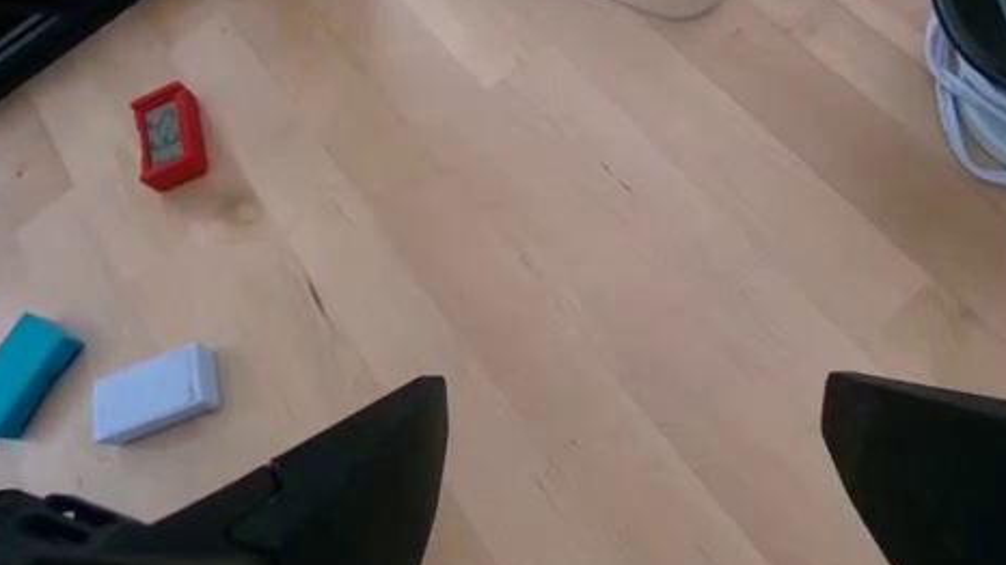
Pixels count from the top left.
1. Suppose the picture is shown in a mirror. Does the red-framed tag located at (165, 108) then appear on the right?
Yes
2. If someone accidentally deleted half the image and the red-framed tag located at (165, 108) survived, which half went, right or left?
Right
